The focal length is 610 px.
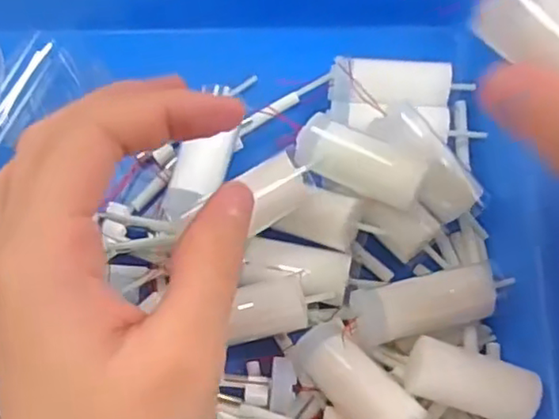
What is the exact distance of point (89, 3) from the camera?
0.295 meters

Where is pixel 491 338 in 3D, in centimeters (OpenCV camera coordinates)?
(8.0, 5.0, 23.2)

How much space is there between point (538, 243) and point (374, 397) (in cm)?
8.2

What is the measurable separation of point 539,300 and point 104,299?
15.1 cm

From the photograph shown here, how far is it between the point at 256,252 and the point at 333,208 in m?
0.033

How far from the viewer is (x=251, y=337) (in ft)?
0.769

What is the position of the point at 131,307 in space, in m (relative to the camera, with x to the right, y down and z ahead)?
(-0.038, 0.025, 0.152)

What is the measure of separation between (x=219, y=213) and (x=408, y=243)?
0.099 metres

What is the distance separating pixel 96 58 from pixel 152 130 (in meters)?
0.141

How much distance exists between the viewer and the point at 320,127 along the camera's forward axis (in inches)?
9.32

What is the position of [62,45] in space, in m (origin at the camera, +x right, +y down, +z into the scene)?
(-0.097, -0.070, 0.287)

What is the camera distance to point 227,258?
165 millimetres

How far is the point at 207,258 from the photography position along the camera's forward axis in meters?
0.157

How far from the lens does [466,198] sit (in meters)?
0.245

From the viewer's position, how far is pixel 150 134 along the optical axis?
0.167 m

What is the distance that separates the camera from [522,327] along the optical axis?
0.221m

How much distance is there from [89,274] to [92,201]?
19 mm

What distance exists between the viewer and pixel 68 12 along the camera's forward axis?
0.957 ft
